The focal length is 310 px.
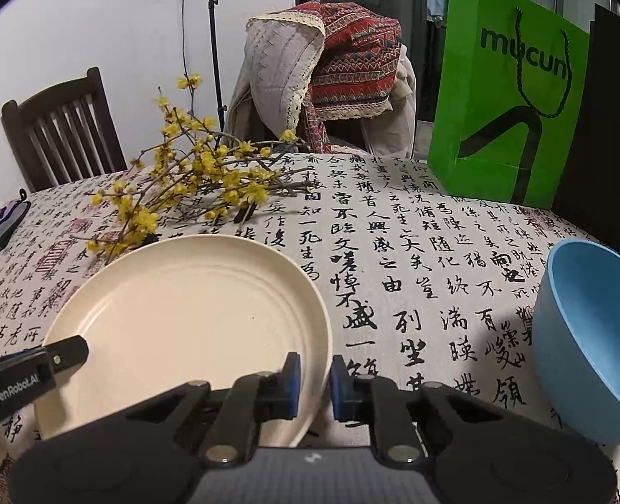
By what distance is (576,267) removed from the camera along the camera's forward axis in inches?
6.65

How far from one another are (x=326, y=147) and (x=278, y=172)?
0.441 m

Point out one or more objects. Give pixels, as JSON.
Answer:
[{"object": "sky-blue bowl", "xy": [597, 338]}]

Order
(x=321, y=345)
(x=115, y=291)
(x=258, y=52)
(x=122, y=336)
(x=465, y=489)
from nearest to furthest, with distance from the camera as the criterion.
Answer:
(x=465, y=489)
(x=321, y=345)
(x=122, y=336)
(x=115, y=291)
(x=258, y=52)

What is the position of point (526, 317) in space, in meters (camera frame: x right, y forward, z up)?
(0.178, 0.207, -0.048)

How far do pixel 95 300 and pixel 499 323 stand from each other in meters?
0.311

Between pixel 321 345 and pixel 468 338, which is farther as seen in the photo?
pixel 468 338

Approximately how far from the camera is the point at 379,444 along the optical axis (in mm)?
54

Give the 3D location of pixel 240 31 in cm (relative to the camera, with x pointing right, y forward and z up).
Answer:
(-34.2, 123.4, 110.8)

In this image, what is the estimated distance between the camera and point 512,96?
0.270 metres

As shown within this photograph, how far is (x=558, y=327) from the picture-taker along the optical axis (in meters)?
0.117

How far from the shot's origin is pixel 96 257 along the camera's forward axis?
0.910 ft

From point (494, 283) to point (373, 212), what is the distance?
14.4 centimetres

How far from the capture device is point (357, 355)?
0.188 meters

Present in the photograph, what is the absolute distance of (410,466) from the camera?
0.047 meters

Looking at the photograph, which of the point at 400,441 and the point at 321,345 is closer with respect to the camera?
the point at 400,441

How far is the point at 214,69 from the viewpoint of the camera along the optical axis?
1.319m

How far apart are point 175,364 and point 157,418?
10.9 cm
